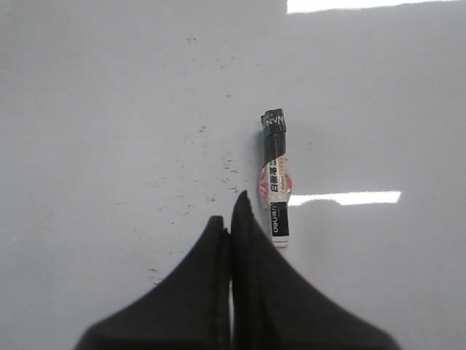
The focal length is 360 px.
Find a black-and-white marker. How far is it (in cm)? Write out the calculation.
Location: (277, 183)
Edge pixels: (259, 178), (290, 178)
Span in pixels = 290 − 259 = 31 px
Physical span ≈ 2.7 cm
Distance from the camera = focal length × physical span / span in pixels = 360 × 2.7 / 31 = 31.4 cm
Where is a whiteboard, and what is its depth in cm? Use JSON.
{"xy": [110, 110], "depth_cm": 34.5}
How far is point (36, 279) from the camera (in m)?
0.32
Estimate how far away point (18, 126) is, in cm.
34.7
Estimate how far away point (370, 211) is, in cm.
31.9
